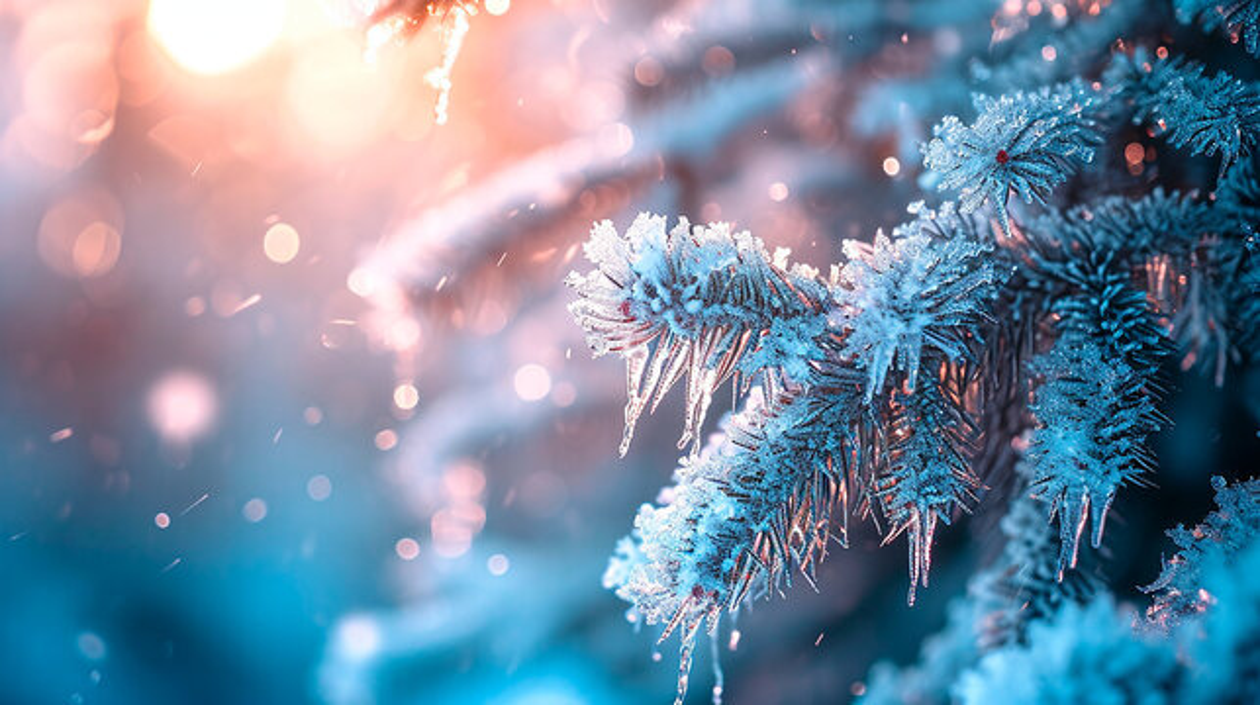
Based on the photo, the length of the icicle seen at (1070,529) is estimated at 2.7 centimetres.
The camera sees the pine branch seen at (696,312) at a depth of 21.7 centimetres.
